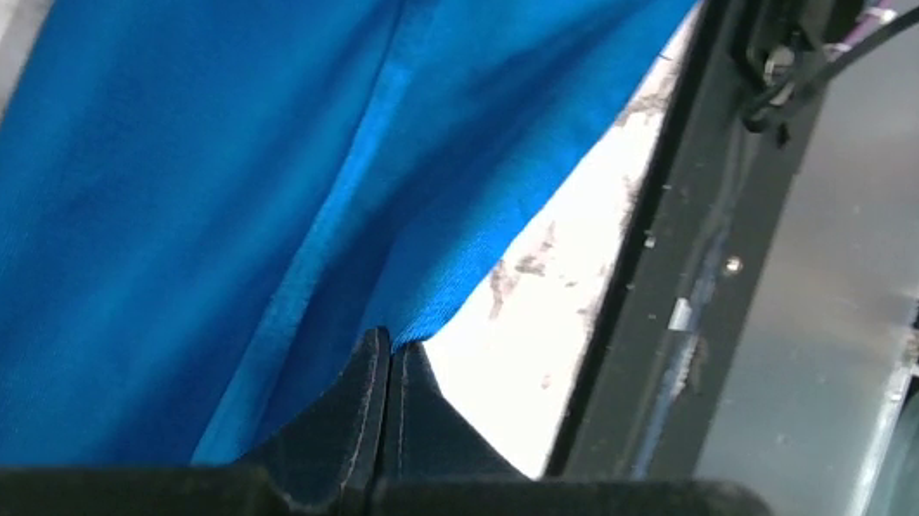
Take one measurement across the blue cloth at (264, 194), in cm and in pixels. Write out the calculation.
True span ≈ 10.0 cm
Opposite edges: (18, 88), (472, 285)
Apparent span = sqrt((472 - 18)^2 + (285 - 88)^2) = 495 px
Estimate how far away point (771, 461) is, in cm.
46.9
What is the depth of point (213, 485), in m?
0.04
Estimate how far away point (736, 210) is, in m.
0.35
